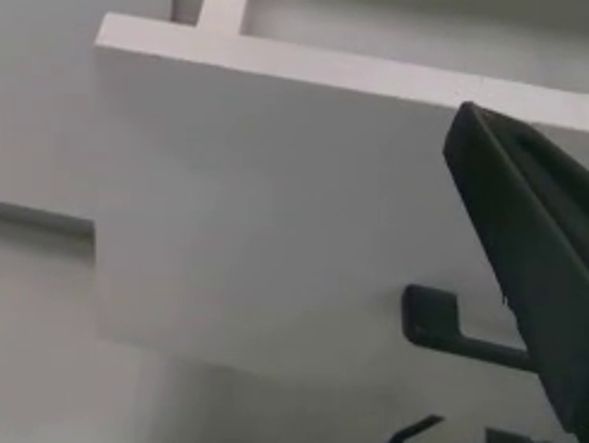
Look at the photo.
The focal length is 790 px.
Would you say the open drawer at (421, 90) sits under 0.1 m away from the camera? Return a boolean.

false

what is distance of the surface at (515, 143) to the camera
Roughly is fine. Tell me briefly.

0.13 m.

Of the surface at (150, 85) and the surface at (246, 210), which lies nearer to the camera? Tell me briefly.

I'd say the surface at (150, 85).

